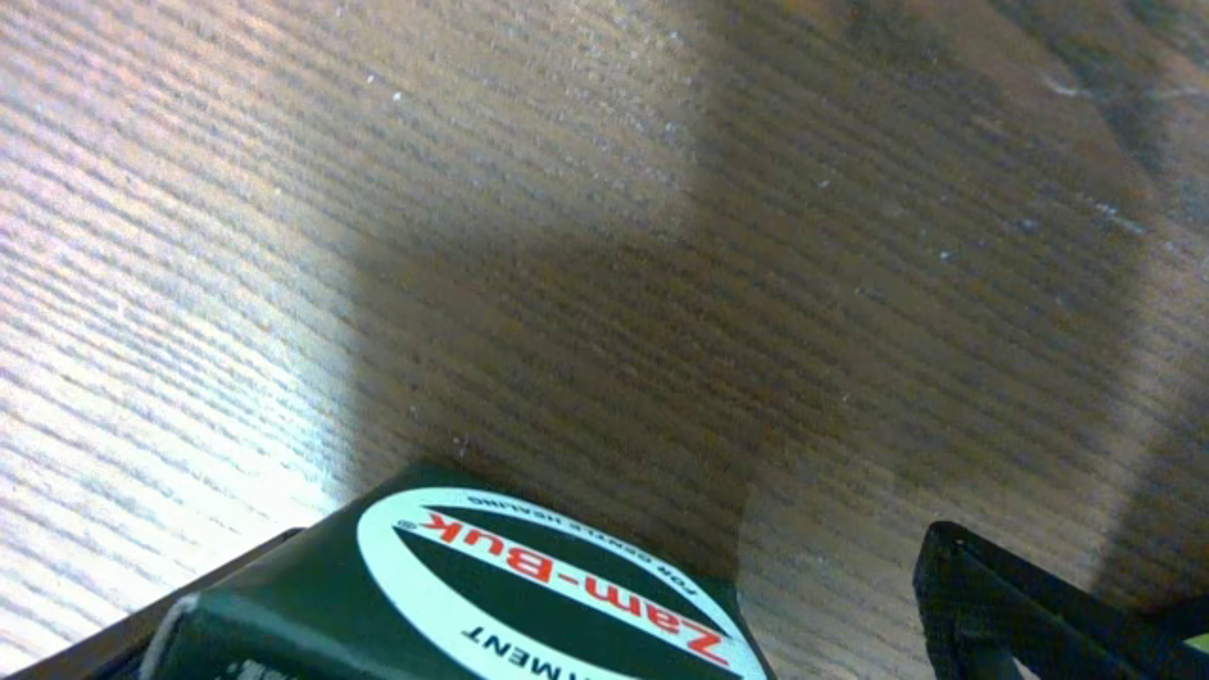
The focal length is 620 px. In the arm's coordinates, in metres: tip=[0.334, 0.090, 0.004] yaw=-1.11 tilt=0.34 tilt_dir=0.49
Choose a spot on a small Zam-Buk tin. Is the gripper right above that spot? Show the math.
Small Zam-Buk tin: at (531, 586)
Going straight down, the gripper lands at: (603, 559)
Error right in the picture ~ -0.009 m
Error up in the picture ~ 0.004 m
Picture right, in the arm's axes = (cos(yaw), sin(yaw)) = (cos(-1.11), sin(-1.11)) = (0.445, -0.896)
Picture up, in the arm's axes = (-sin(yaw), cos(yaw)) = (0.896, 0.445)
Move = error right * picture right + error up * picture up = -0.009 * (0.445, -0.896) + 0.004 * (0.896, 0.445) = (0.000, 0.010) m
Goal = tip + move = (0.334, 0.090) + (0.000, 0.010) = (0.334, 0.100) m
Length of the move = sqrt(0.000**2 + 0.010**2) = 0.010 m
Lined up (within 0.02 m)? 0.010 < 0.02, so yes
